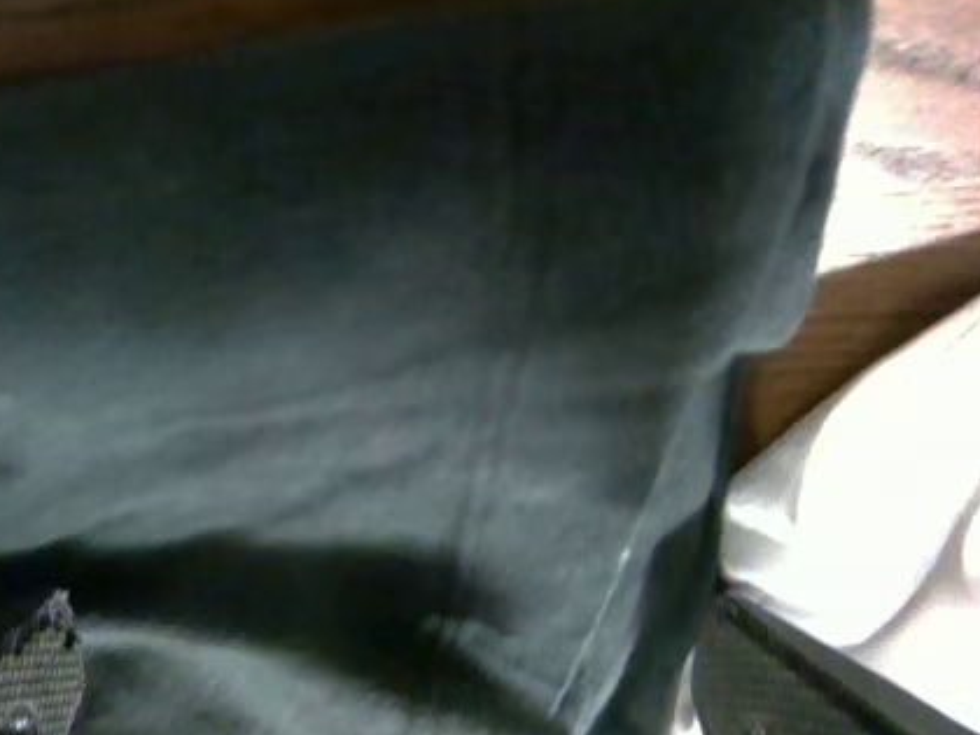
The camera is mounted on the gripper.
The white cloth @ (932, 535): nearer than 0.04 m to the end effector's fingertips?
A: No
B: Yes
A

